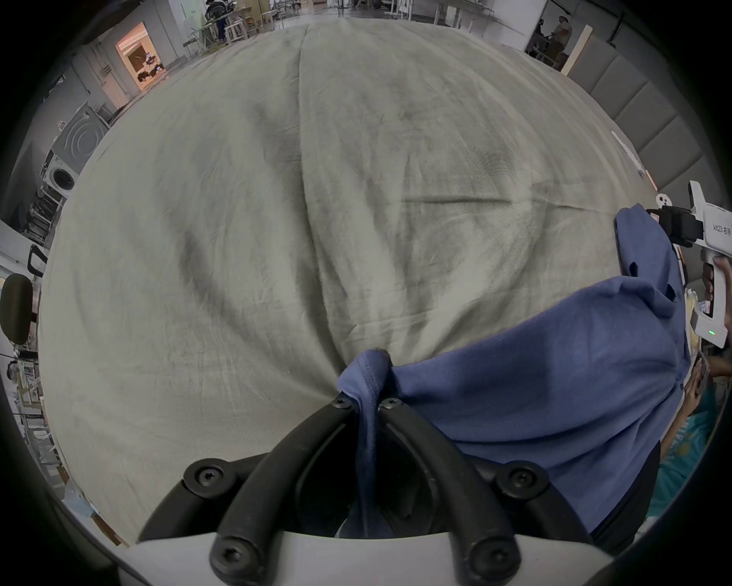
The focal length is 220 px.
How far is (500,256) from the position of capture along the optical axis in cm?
9.5

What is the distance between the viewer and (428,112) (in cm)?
11.7

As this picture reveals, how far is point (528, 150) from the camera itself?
116 millimetres

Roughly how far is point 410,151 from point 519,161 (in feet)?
0.283

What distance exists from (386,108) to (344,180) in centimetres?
8.0

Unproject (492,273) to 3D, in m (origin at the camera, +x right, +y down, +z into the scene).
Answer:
(0.062, -0.010, 0.095)

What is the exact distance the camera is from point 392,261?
94 mm

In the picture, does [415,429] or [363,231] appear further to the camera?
[363,231]

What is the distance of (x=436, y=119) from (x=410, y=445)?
18.7 centimetres

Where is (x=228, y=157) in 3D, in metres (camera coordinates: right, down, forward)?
(-0.090, -0.089, 0.105)

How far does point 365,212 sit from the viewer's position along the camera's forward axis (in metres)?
0.096

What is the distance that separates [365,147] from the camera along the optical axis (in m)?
0.106

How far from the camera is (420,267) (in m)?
0.095

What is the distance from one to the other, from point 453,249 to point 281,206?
0.085m

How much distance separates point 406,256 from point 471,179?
66 millimetres

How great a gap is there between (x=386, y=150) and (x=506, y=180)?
0.254 ft

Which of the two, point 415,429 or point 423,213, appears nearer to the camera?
point 415,429

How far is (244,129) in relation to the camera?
0.366 feet

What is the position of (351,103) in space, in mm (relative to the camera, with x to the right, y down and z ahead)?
(-11, -137, 117)

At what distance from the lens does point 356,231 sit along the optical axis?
0.313 ft

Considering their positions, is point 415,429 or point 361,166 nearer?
point 415,429
